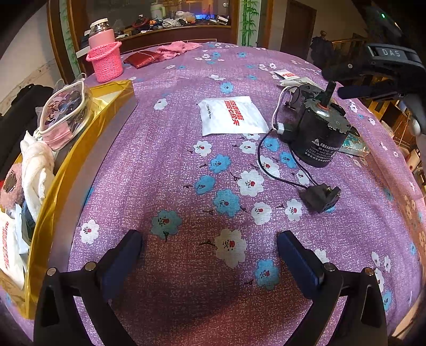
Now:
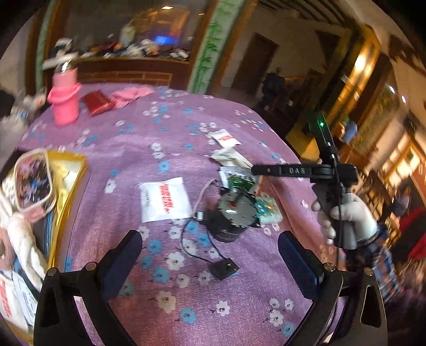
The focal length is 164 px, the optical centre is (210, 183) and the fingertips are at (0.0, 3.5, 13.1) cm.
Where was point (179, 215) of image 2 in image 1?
[252, 130]
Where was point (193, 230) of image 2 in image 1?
[272, 147]
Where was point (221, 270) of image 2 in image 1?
[320, 196]
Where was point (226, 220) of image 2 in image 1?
[320, 121]
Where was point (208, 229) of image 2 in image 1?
[291, 148]
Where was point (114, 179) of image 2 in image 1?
[165, 98]
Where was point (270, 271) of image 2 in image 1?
[369, 211]
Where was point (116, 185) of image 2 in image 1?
[168, 103]
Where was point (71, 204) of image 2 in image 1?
[107, 120]
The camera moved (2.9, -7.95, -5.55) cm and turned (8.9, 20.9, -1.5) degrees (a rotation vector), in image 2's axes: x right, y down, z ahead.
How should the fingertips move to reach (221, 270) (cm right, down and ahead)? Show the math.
In image 1: (320, 196)
Lens distortion: too large to triangulate
Estimated depth ≈ 18.8 cm
Right of the camera ≈ 1.5 cm
Down from the camera ≈ 11.2 cm
From the fingertips = (right, down, depth) - fingertips = (1.5, 11.2, 18.8) - (0.0, 3.5, 13.1) = (1.5, 7.7, 5.7) cm
Is that point where the fingertips would close? no
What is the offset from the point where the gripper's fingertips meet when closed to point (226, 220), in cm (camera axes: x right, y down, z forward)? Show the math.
In image 1: (320, 121)
Lens distortion: too large to triangulate
Estimated depth ≈ 20.3 cm
Right of the camera = (x - centre x) * depth / focal length = (226 - 210) * 20.3 / 164 = 2.0 cm
Down from the camera = (y - centre y) * depth / focal length = (220 - 183) * 20.3 / 164 = 4.6 cm
From the fingertips = (right, down, depth) - fingertips = (2.0, 4.6, 20.3) - (0.0, 3.5, 13.1) = (2.0, 1.1, 7.2) cm
Is that point where the fingertips would close? no
